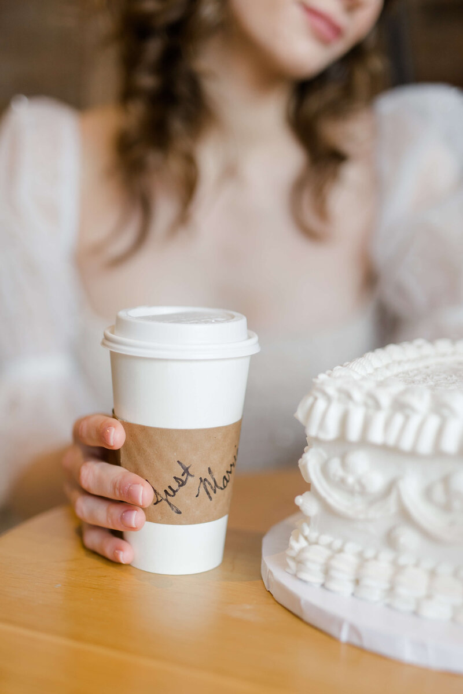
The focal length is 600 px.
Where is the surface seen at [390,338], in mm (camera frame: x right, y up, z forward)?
(333, 19, 1262)

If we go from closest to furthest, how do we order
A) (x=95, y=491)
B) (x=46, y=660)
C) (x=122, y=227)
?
1. (x=46, y=660)
2. (x=95, y=491)
3. (x=122, y=227)

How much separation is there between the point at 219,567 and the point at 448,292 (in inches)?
30.2

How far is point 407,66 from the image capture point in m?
1.65

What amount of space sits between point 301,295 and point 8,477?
2.02 feet

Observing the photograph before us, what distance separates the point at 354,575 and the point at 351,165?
3.31 ft

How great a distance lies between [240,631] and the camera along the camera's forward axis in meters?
0.39

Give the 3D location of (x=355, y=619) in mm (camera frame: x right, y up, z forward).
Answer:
(76, -167, 369)

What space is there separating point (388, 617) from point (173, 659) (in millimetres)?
134

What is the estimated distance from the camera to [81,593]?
43 centimetres

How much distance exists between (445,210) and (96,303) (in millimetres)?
680

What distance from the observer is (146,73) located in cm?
118

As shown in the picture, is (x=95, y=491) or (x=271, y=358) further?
(x=271, y=358)

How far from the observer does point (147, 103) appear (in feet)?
3.90

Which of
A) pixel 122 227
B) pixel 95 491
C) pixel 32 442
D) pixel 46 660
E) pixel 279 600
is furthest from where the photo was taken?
pixel 122 227

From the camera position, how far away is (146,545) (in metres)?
0.47

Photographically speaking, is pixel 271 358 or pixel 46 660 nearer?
pixel 46 660

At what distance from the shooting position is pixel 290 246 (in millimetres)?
1191

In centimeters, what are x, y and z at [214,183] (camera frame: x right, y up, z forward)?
(-3, 33, 122)

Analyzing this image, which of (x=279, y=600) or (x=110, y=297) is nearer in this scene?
(x=279, y=600)

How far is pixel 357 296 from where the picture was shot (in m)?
1.20

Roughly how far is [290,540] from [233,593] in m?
0.06

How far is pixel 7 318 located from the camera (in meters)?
1.09
